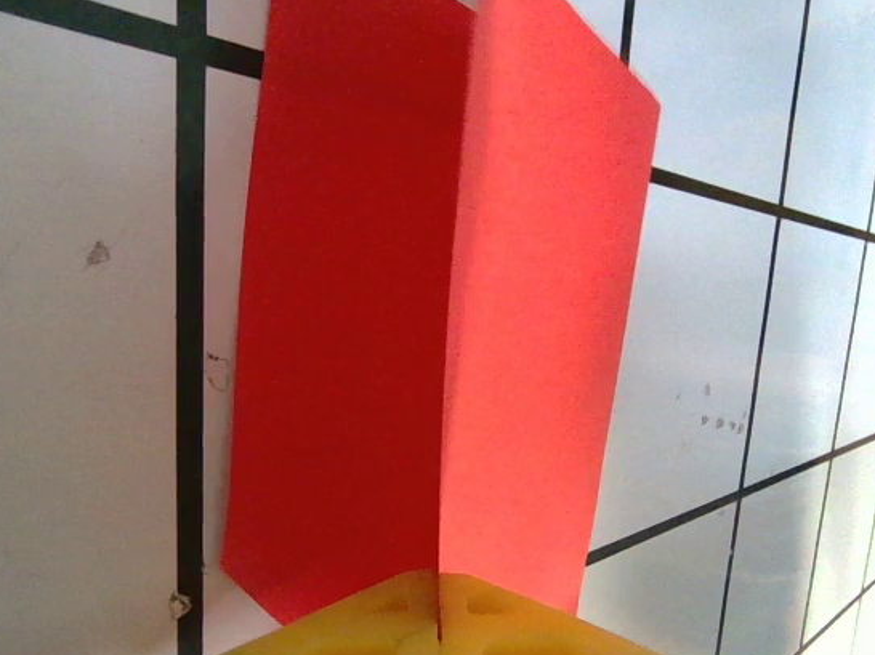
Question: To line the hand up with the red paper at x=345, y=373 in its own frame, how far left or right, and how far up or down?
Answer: 0.5 in left, 1.2 in up

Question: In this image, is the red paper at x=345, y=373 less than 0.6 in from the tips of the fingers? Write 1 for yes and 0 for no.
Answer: 0

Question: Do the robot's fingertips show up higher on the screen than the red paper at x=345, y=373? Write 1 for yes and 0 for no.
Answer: 0

